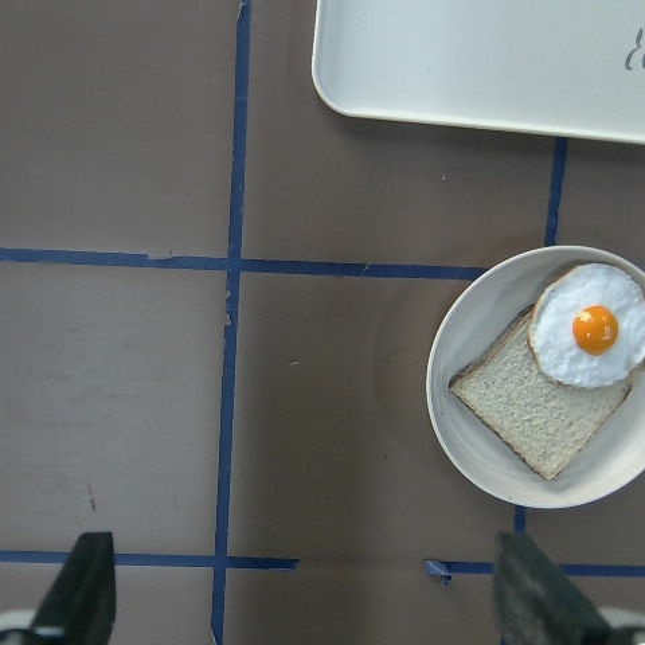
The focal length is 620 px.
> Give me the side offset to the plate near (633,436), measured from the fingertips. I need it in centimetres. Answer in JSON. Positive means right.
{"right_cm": 28.5}
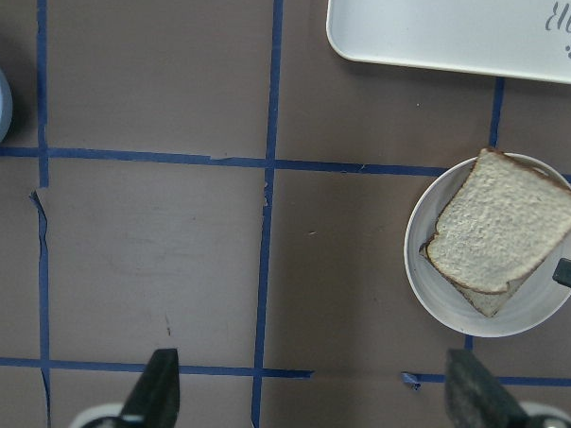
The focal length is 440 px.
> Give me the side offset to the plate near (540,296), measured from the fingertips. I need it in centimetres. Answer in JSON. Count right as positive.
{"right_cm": 28.4}
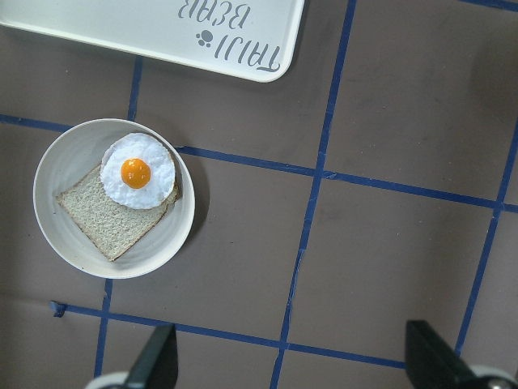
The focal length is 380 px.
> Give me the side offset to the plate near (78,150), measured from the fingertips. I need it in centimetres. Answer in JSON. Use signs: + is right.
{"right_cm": -24.2}
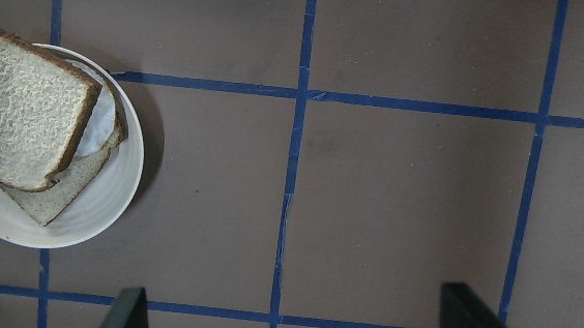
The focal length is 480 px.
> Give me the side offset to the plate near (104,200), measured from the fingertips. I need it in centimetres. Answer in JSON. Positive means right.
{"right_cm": -16.6}
